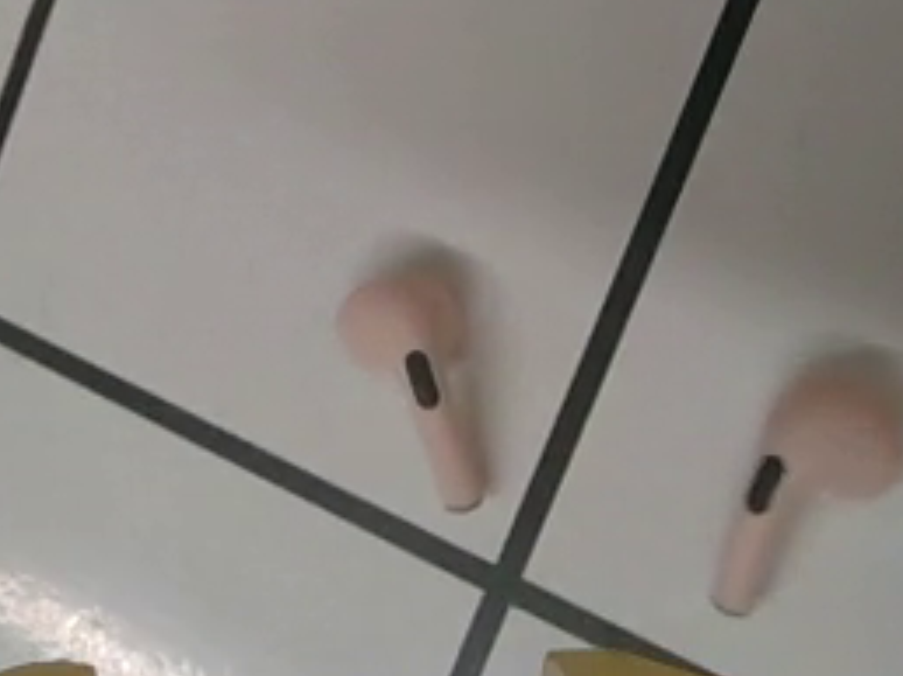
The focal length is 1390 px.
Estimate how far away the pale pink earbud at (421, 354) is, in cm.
19.2
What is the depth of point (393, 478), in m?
0.195
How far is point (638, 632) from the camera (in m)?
0.182
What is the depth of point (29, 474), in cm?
21.6
